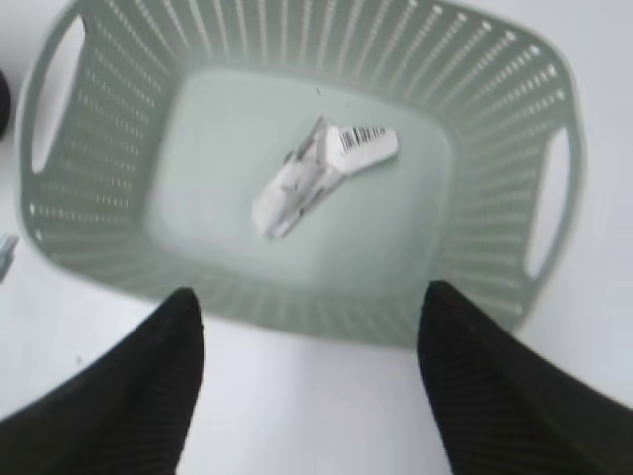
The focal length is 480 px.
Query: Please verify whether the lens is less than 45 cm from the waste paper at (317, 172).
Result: Yep
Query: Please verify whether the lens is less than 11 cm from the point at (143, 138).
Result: Nope
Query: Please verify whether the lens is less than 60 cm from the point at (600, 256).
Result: Yep
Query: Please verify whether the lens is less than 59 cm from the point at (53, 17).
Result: Yep
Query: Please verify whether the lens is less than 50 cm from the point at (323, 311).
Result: Yep
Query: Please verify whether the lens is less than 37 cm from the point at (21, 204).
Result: Yep
